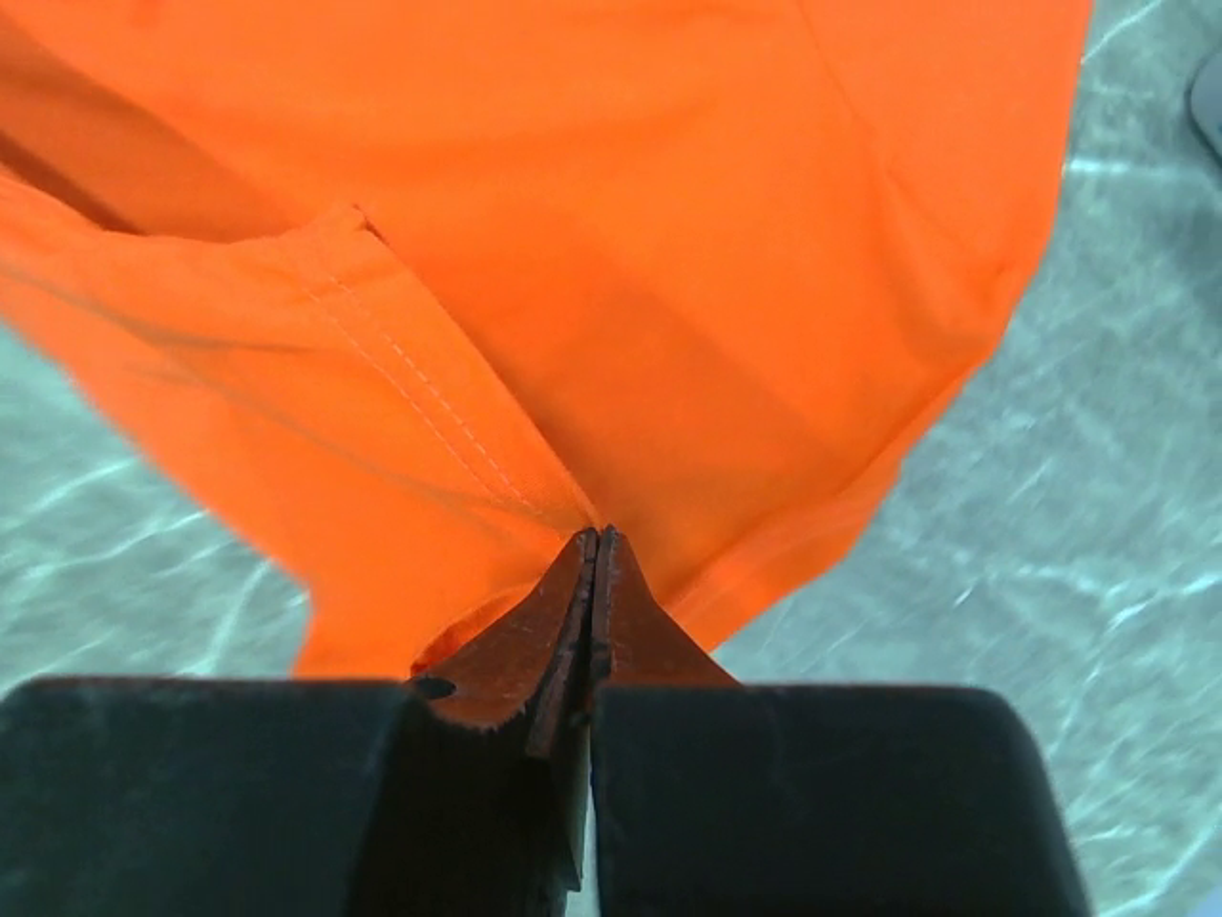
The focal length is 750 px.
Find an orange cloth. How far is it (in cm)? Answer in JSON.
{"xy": [443, 285], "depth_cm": 27.9}
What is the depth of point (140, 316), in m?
0.252
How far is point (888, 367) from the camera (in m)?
0.308
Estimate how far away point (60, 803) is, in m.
0.030
